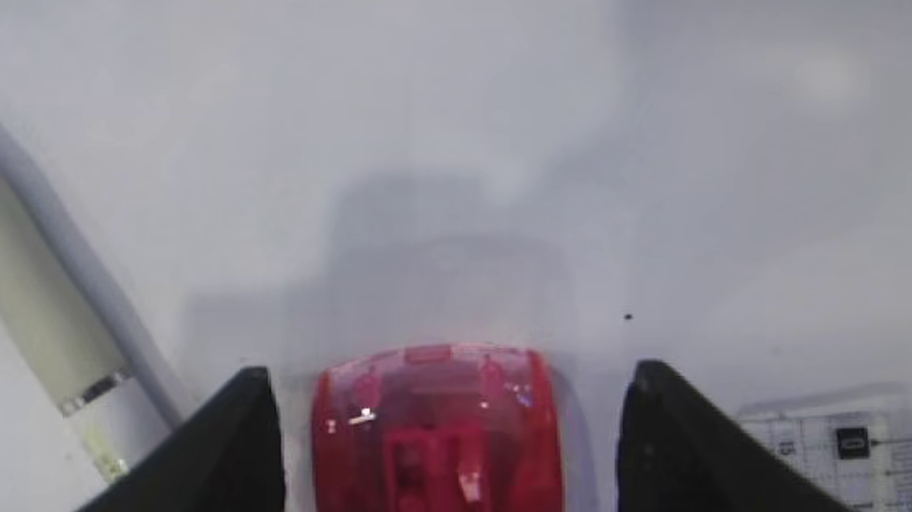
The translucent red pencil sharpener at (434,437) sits 0.8 cm from the gripper's fingertips.
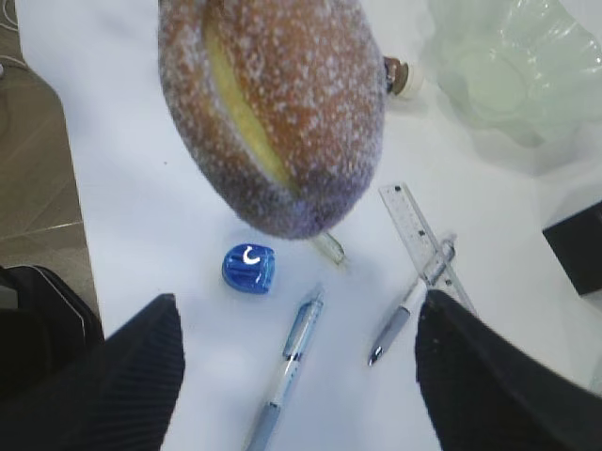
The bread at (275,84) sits 5.7 cm from the gripper's fingertips.
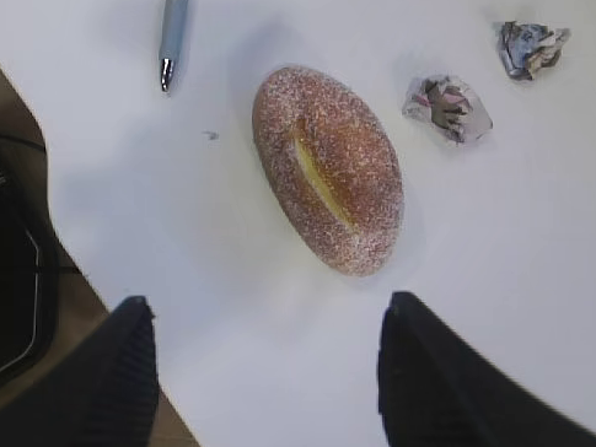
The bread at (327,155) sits 17.0 cm from the gripper's fingertips.
